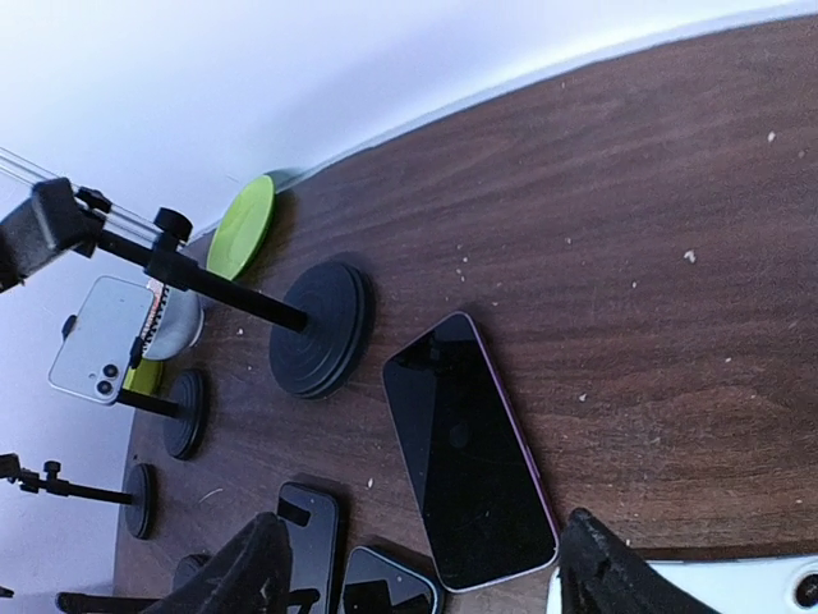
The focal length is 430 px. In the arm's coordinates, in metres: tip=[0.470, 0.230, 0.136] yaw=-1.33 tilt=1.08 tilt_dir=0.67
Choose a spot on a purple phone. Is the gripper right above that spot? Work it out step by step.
Purple phone: at (490, 525)
Where the gripper would land: (581, 519)
Gap right in the image ~ -0.045 m
Gap up in the image ~ 0.003 m
Image right, in the arm's axes = (cos(yaw), sin(yaw)) = (cos(-1.33), sin(-1.33)) = (0.238, -0.971)
Image up, in the arm's axes = (-sin(yaw), cos(yaw)) = (0.971, 0.238)
Move = gap right * image right + gap up * image up = -0.045 * (0.238, -0.971) + 0.003 * (0.971, 0.238) = (-0.008, 0.044) m
Target = tip + move = (0.470, 0.230) + (-0.008, 0.044) = (0.462, 0.274) m
Distance to move = sqrt((-0.008)**2 + 0.044**2) = 0.045 m
Lined up (within 0.02 m)? 0.045 >= 0.02, so no
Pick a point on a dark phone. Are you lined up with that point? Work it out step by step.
Dark phone: at (378, 585)
Where the gripper would land: (581, 519)
Gap right in the image ~ -0.120 m
Gap up in the image ~ -0.033 m
Image right, in the arm's axes = (cos(yaw), sin(yaw)) = (cos(-1.33), sin(-1.33)) = (0.238, -0.971)
Image up, in the arm's axes = (-sin(yaw), cos(yaw)) = (0.971, 0.238)
Move = gap right * image right + gap up * image up = -0.120 * (0.238, -0.971) + (-0.033) * (0.971, 0.238) = (-0.061, 0.109) m
Target = tip + move = (0.470, 0.230) + (-0.061, 0.109) = (0.409, 0.339) m
Distance to move = sqrt((-0.061)**2 + 0.109**2) = 0.125 m
Lined up (within 0.02 m)? 0.125 >= 0.02, so no
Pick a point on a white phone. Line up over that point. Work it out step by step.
White phone: at (92, 361)
Where the gripper would land: (581, 519)
Gap right in the image ~ -0.349 m
Gap up in the image ~ 0.117 m
Image right, in the arm's axes = (cos(yaw), sin(yaw)) = (cos(-1.33), sin(-1.33)) = (0.238, -0.971)
Image up, in the arm's axes = (-sin(yaw), cos(yaw)) = (0.971, 0.238)
Move = gap right * image right + gap up * image up = -0.349 * (0.238, -0.971) + 0.117 * (0.971, 0.238) = (0.031, 0.367) m
Target = tip + move = (0.470, 0.230) + (0.031, 0.367) = (0.501, 0.597) m
Distance to move = sqrt(0.031**2 + 0.367**2) = 0.368 m
Lined up already (within 0.02 m)? 0.368 >= 0.02, so no
